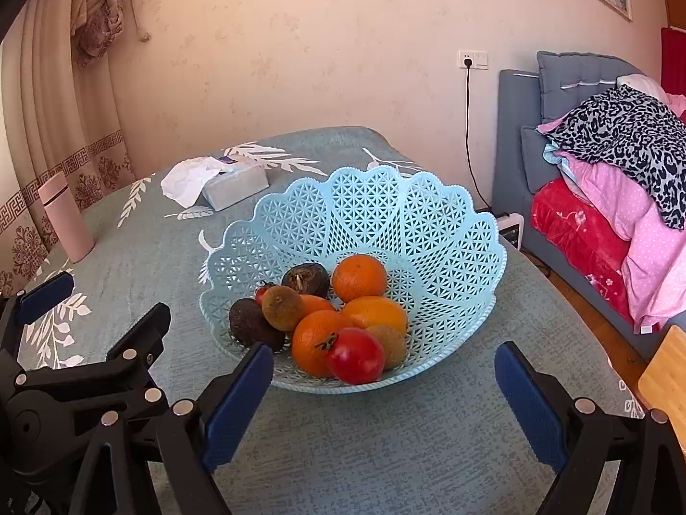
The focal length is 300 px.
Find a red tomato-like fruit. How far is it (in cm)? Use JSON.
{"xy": [356, 354], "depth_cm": 12.9}
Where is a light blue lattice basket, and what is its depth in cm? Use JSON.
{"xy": [442, 254], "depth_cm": 24.2}
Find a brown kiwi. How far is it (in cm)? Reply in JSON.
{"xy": [281, 304], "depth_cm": 16.2}
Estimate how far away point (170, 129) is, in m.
0.846
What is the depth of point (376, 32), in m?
0.919
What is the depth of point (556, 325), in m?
0.188
